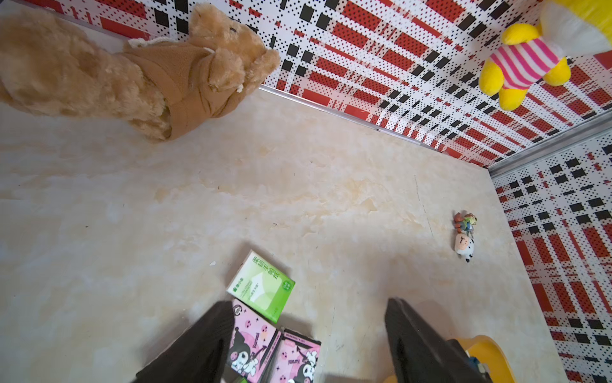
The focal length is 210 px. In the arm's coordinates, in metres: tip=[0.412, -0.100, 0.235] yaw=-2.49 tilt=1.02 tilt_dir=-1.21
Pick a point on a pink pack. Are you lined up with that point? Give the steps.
Pink pack: at (256, 337)
Where the gripper would land if lowered straight down: (239, 310)
Gap right in the picture ≈ 0.023 m
Gap up in the picture ≈ -0.025 m
Picture right, in the arm's axes = (cos(yaw), sin(yaw)) = (cos(-2.49), sin(-2.49)) = (-0.795, -0.606)
Picture up, in the arm's axes = (-sin(yaw), cos(yaw)) = (0.606, -0.795)
Move = gap right × picture right + gap up × picture up = 0.023 × (-0.795, -0.606) + (-0.025) × (0.606, -0.795) = (-0.033, 0.006) m
New position = tip + move = (0.412, -0.100) + (-0.033, 0.006) = (0.379, -0.094) m
Length of the move = √((-0.033)² + 0.006²) = 0.034 m
Lined up (within 0.02 m)? 0.034 ≥ 0.02, so no
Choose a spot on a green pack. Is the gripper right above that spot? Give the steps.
Green pack: at (260, 285)
Where the gripper would land if lowered straight down: (239, 310)
Gap right in the picture ≈ 0.023 m
Gap up in the picture ≈ 0.027 m
Picture right, in the arm's axes = (cos(yaw), sin(yaw)) = (cos(-2.49), sin(-2.49)) = (-0.795, -0.606)
Picture up, in the arm's axes = (-sin(yaw), cos(yaw)) = (0.606, -0.795)
Move = gap right × picture right + gap up × picture up = 0.023 × (-0.795, -0.606) + 0.027 × (0.606, -0.795) = (-0.002, -0.035) m
New position = tip + move = (0.412, -0.100) + (-0.002, -0.035) = (0.410, -0.135) m
Length of the move = √((-0.002)² + (-0.035)²) = 0.035 m
Lined up (within 0.02 m)? 0.035 ≥ 0.02, so no
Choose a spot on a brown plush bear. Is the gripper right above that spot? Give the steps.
Brown plush bear: at (164, 85)
Where the gripper would land if lowered straight down: (239, 310)
Gap right in the picture ≈ -0.124 m
Gap up in the picture ≈ 0.207 m
Picture right, in the arm's axes = (cos(yaw), sin(yaw)) = (cos(-2.49), sin(-2.49)) = (-0.795, -0.606)
Picture up, in the arm's axes = (-sin(yaw), cos(yaw)) = (0.606, -0.795)
Move = gap right × picture right + gap up × picture up = -0.124 × (-0.795, -0.606) + 0.207 × (0.606, -0.795) = (0.224, -0.089) m
New position = tip + move = (0.412, -0.100) + (0.224, -0.089) = (0.636, -0.189) m
Length of the move = √(0.224² + (-0.089)²) = 0.241 m
Lined up (within 0.02 m)? 0.241 ≥ 0.02, so no
